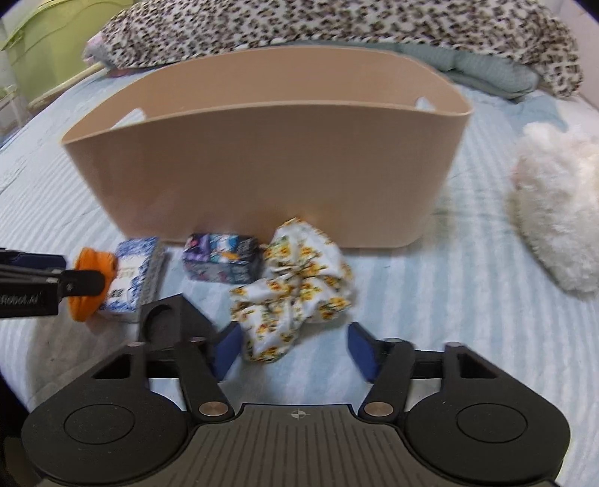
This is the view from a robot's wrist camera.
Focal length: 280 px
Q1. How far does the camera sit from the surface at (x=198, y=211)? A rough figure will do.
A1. 18 cm

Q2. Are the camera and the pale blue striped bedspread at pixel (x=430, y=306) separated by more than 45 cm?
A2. No

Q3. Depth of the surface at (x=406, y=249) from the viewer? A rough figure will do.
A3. 21 cm

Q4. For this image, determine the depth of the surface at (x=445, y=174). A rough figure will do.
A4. 15 cm

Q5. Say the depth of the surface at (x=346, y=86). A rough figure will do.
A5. 26 cm

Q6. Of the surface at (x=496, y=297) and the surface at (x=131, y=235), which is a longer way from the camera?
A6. The surface at (x=131, y=235)

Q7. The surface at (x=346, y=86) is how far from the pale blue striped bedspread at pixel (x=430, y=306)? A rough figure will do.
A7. 24 cm

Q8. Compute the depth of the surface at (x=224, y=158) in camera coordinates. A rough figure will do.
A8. 14 cm

